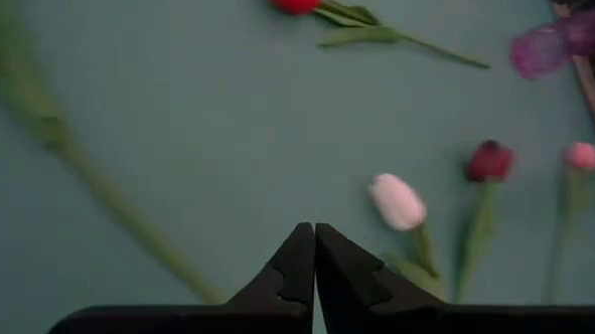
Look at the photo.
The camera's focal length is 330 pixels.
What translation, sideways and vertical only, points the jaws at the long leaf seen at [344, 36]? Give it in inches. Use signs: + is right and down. (1.6, -3.1)
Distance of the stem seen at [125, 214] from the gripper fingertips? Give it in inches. 4.5
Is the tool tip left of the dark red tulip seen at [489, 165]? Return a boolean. true
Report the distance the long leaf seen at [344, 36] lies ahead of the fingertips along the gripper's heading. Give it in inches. 8.5
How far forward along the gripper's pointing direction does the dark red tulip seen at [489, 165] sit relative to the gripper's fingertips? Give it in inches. 8.2
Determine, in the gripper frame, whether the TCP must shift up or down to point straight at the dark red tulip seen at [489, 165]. down
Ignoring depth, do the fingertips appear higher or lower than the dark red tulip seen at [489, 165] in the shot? lower
